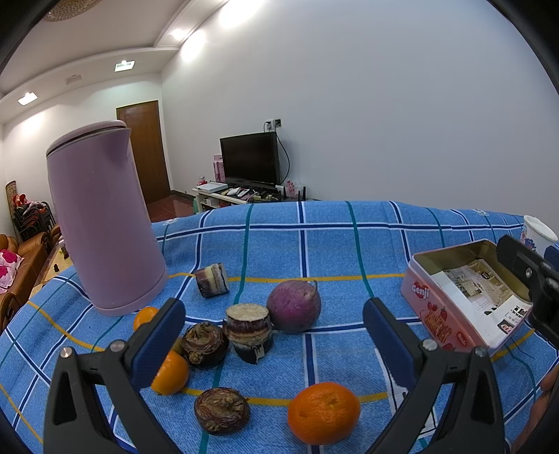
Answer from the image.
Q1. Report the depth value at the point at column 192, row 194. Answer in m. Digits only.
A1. 3.33

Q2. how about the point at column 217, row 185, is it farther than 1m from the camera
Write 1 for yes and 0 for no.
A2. 1

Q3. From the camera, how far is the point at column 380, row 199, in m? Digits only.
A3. 1.26

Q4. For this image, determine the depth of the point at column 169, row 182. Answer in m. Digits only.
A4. 3.96

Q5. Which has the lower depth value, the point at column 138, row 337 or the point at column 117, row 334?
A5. point at column 138, row 337

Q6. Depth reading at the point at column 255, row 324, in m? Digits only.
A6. 0.16

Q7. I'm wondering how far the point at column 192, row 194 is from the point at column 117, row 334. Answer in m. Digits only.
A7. 3.47

